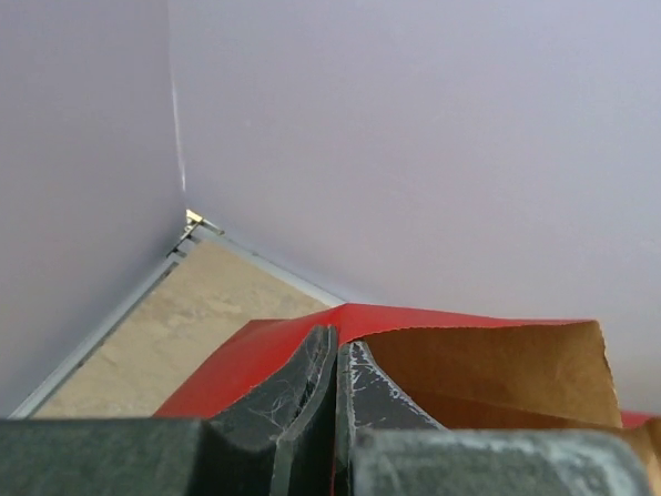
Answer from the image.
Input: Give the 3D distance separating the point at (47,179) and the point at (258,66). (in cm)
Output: 21.6
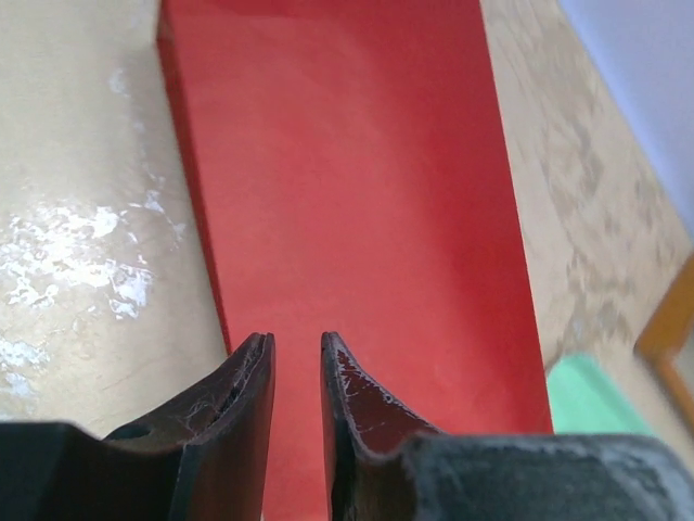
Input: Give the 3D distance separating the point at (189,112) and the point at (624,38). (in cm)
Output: 52.1
